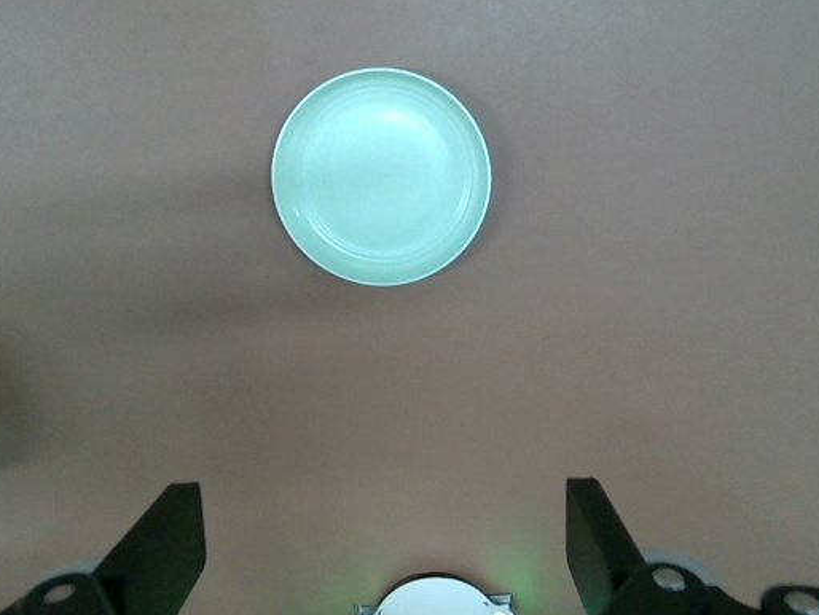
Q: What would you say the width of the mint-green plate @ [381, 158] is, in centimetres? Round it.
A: 20 cm
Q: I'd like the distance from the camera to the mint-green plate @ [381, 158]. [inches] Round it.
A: 22 in
